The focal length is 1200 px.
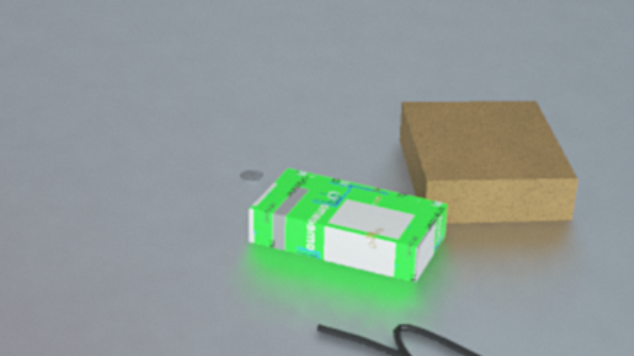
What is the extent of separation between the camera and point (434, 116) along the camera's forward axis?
4.055ft

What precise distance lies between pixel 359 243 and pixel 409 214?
59 millimetres

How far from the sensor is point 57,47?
4.863 ft

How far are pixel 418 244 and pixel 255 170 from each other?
244 millimetres

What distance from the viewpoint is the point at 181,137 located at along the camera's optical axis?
1.28m

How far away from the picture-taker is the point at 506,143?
3.900 feet

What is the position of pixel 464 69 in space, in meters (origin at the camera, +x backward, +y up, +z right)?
(-1.461, 0.133, 0.179)

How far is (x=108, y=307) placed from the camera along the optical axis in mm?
1013

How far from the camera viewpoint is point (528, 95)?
140.0cm

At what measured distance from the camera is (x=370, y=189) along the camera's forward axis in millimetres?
1122

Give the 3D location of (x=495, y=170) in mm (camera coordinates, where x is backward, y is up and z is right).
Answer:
(-1138, 7, 169)

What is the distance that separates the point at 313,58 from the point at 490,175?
1.339ft

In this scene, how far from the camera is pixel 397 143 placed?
1.28 meters

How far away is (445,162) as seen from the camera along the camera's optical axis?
115.1 cm

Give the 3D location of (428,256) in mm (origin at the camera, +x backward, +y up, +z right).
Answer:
(-1075, -70, 100)
